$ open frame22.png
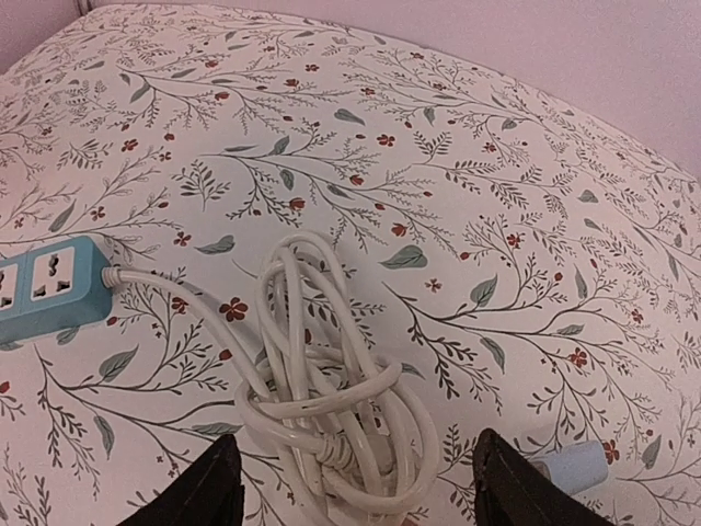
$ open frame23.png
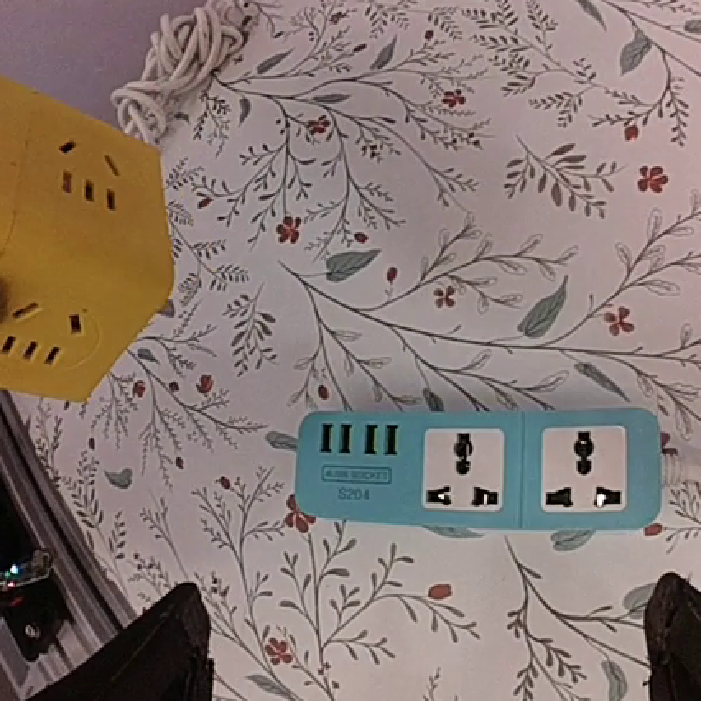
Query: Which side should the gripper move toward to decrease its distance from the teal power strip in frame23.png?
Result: right
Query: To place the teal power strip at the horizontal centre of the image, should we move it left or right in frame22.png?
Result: right
